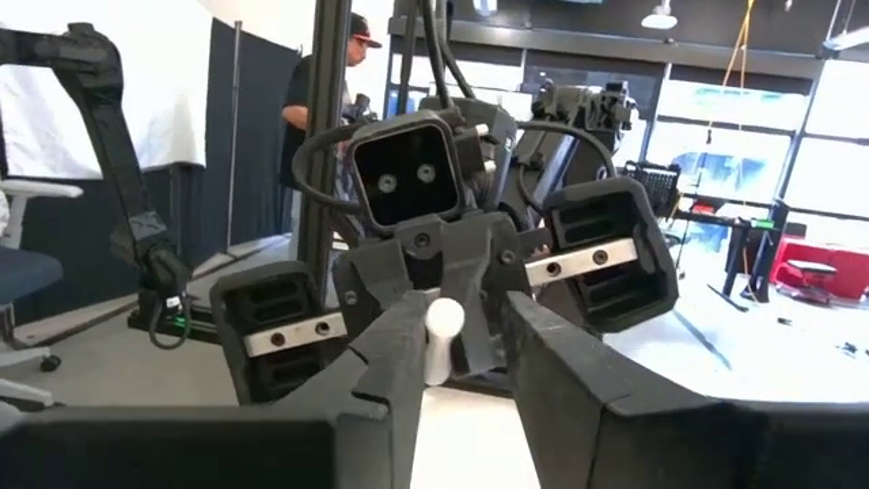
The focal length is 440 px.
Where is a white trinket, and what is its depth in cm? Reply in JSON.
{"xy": [444, 323], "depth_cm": 10.5}
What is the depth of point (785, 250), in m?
3.892
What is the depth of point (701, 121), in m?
4.064
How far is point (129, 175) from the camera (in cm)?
63.8
